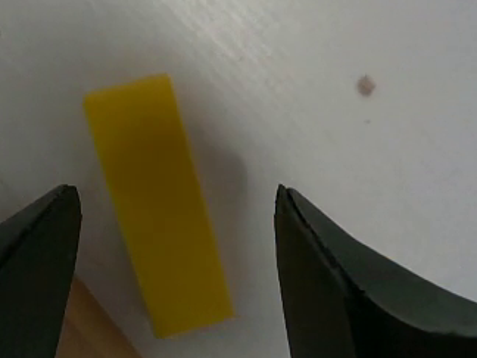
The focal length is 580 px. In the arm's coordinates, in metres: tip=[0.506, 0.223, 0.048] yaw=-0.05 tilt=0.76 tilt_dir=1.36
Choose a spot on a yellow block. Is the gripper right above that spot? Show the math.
Yellow block: pixel (143, 148)
Spot straight below the gripper: (171, 187)
Gap right in the picture ≈ -0.008 m
Gap up in the picture ≈ 0.012 m
Picture right, in the arm's axes = (cos(yaw), sin(yaw)) = (cos(-0.05), sin(-0.05)) = (0.999, -0.050)
Picture up, in the arm's axes = (-sin(yaw), cos(yaw)) = (0.050, 0.999)
Move = gap right × picture right + gap up × picture up = -0.008 × (0.999, -0.050) + 0.012 × (0.050, 0.999) = (-0.007, 0.012) m
Goal = tip + move = (0.506, 0.223) + (-0.007, 0.012) = (0.499, 0.235) m
Distance to move = √((-0.007)² + 0.012²) = 0.014 m
Lined up (within 0.02 m)? 0.014 < 0.02, so yes
